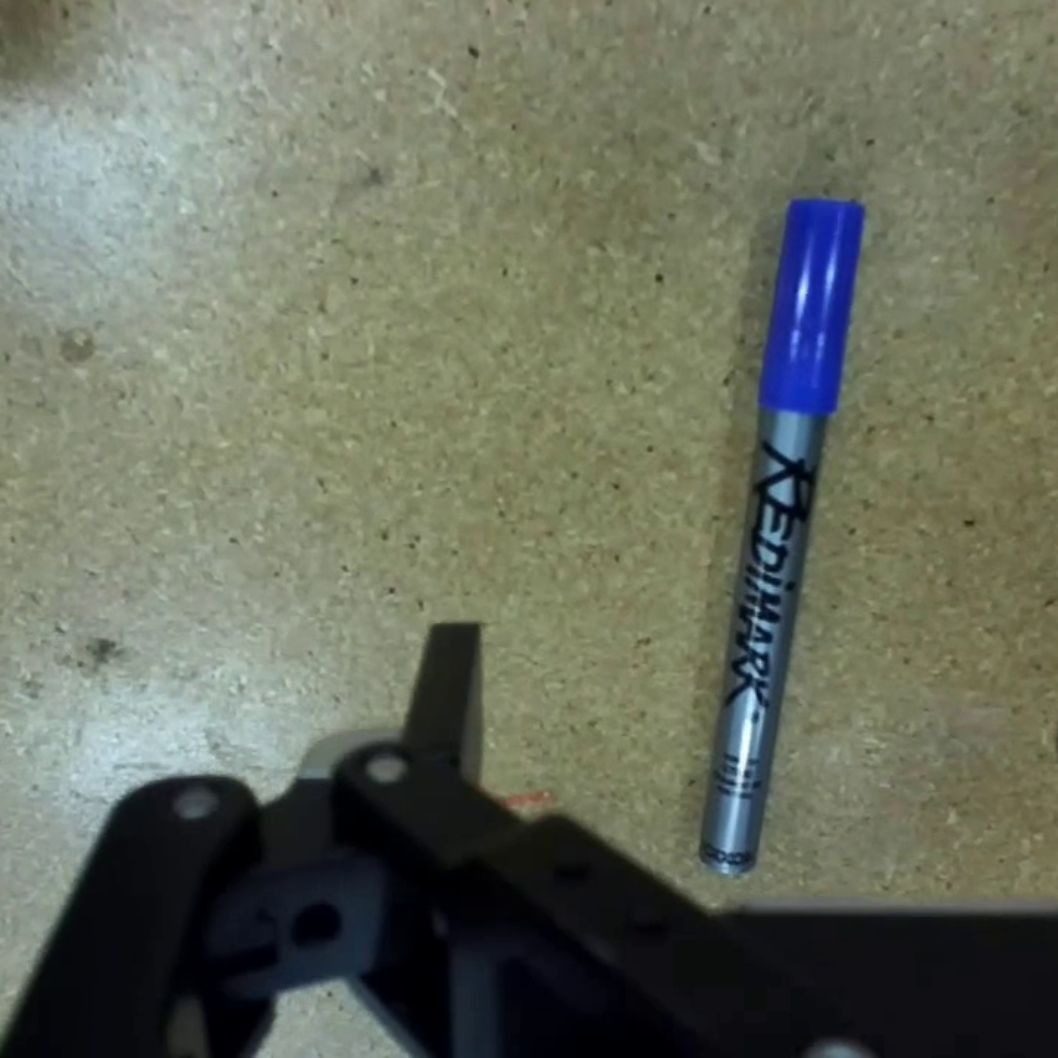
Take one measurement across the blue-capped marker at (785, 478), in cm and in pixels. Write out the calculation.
Actual size ≈ 15.4 cm
Edges: (729, 875), (826, 200)
Apparent size = √((826 − 729)² + (875 − 200)²) = 682 px
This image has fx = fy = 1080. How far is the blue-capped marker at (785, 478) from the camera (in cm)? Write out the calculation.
Depth = focal length × actual size ÷ apparent size = 1080 × 15.4 ÷ 682 = 24.4 cm
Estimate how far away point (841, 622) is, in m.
0.253
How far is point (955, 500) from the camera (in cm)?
24.6
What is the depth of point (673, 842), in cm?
26.9
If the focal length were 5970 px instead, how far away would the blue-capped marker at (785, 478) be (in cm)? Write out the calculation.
Depth = focal length × actual size ÷ apparent size = 5970 × 15.4 ÷ 682 = 134.8 cm
